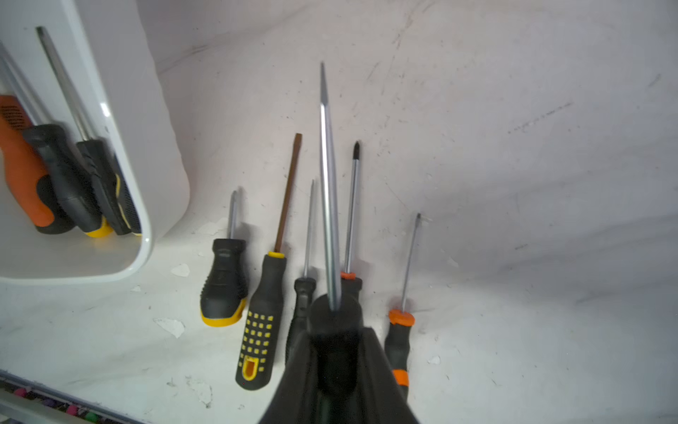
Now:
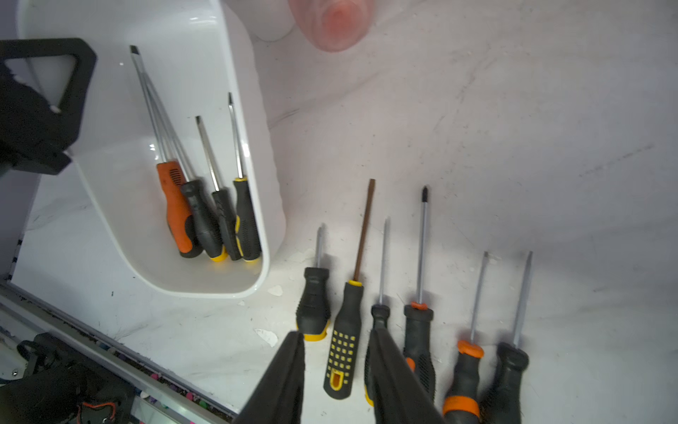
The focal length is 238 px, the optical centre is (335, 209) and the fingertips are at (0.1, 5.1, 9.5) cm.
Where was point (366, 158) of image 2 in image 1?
[292, 109]
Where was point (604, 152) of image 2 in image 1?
[531, 108]
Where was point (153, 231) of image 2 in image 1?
out of view
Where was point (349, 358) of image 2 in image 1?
[266, 341]
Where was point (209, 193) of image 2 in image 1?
[73, 144]
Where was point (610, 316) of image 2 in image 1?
[528, 273]
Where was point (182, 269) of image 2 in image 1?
[40, 249]
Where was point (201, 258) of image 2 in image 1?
[71, 233]
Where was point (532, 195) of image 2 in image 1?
[465, 153]
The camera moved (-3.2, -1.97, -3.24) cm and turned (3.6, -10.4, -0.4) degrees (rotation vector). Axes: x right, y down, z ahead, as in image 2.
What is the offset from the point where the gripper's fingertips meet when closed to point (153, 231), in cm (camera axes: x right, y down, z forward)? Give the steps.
In image 1: out of view, so can't triangulate
Estimated depth ≈ 25.5 cm
Right of the camera ≈ -19.6 cm
Down from the camera ≈ 2.2 cm
From the fingertips = (right, down, depth) - fingertips = (-19.6, 2.2, 25.5) - (0.1, 5.1, 9.5) = (-19.7, -2.9, 16.0) cm
Between the fingers? no
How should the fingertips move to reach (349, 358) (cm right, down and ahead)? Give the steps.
In image 1: (266, 341)
Lens distortion: small
Corrected for the turn = (266, 341) rotated by (-3.6, 10.4, 0.4) degrees = (308, 356)
Disparity in x = 308 - 349 = -41 px
Pixels from centre = 308 - 335 = -27 px
Depth = (focal length · move right - pixels from centre · move ahead) / disparity = (238 · (-3.2) - (-27) · (-3.24)) / (-41) = (-761.6 - 87.48) / (-41) = -849.08 / (-41) = 20.7 cm
Right of the camera ≈ 1.3 cm
Down from the camera ≈ 12.1 cm
From the fingertips = (right, down, depth) - fingertips = (1.3, 12.1, 20.7) - (0.1, 5.1, 9.5) = (1.2, 7.0, 11.2) cm
Between the fingers? no
